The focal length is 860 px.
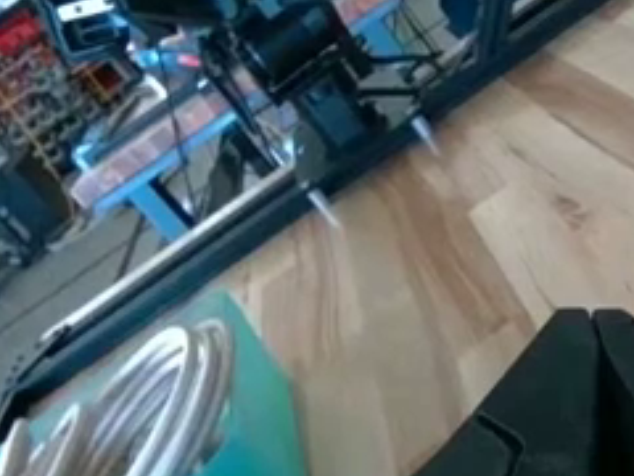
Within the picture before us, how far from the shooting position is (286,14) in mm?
712

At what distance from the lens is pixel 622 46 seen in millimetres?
616

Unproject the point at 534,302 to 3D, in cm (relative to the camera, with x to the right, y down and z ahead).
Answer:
(11.0, 3.3, 42.7)

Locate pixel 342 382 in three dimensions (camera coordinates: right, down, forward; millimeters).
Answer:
(16, 82, 497)

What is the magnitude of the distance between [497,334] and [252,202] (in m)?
0.438

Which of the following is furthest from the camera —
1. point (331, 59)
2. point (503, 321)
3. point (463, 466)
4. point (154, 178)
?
point (154, 178)

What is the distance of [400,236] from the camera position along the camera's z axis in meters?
0.606

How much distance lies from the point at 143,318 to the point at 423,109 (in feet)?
1.006

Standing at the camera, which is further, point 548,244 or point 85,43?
point 85,43

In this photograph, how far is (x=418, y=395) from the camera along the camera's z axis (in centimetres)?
43.1

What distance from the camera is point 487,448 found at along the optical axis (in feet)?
0.226

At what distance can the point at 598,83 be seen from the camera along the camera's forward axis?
591mm

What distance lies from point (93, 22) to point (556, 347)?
557 millimetres

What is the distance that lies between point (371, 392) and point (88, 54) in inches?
11.90

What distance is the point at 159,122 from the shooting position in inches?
76.07

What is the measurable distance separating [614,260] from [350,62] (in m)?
0.411

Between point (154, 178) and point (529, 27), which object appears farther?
point (154, 178)

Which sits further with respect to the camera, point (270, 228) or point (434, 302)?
point (270, 228)

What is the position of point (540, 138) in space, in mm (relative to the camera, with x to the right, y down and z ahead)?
(155, -69, 581)

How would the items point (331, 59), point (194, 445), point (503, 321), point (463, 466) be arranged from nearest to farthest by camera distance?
point (463, 466)
point (194, 445)
point (503, 321)
point (331, 59)

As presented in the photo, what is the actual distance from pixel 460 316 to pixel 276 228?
342 mm

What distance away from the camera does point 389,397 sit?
44.7 cm

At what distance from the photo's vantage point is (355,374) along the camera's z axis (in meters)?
0.491
